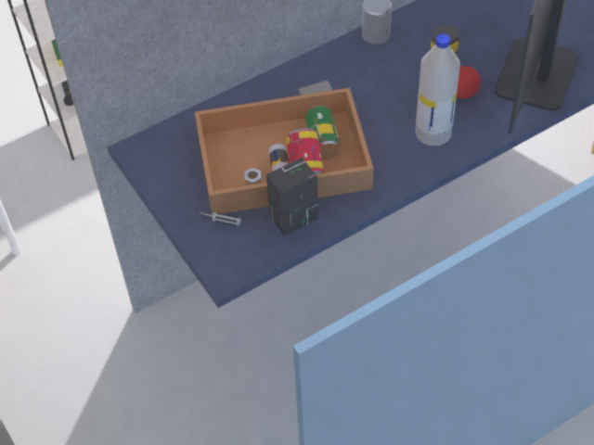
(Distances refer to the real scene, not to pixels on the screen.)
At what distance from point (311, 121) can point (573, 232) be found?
2.277 ft

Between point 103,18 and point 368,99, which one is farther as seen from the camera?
point 368,99

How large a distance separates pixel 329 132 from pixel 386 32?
15.57 inches

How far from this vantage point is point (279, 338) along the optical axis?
11.200 ft

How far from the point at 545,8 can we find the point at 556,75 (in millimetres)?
353

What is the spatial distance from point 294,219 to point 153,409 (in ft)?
3.574

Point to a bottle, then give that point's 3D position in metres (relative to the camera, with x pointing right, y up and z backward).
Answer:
(437, 93), at (0.320, 0.295, -2.483)

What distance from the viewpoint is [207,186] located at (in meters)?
2.503

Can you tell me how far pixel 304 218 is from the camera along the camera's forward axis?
8.123 feet

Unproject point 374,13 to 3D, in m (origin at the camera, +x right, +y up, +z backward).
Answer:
(0.196, 0.528, -2.754)

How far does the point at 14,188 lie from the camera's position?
3.809m

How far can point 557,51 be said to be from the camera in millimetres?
2792

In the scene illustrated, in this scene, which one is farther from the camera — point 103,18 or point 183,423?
point 183,423

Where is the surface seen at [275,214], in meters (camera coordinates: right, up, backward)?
(-0.049, 0.018, -2.466)

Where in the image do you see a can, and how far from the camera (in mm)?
(304, 148), 2491 mm

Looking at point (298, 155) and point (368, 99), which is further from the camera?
point (368, 99)

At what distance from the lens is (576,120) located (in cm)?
391.5

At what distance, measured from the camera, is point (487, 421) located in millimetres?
2803

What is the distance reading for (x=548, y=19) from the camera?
259.0cm
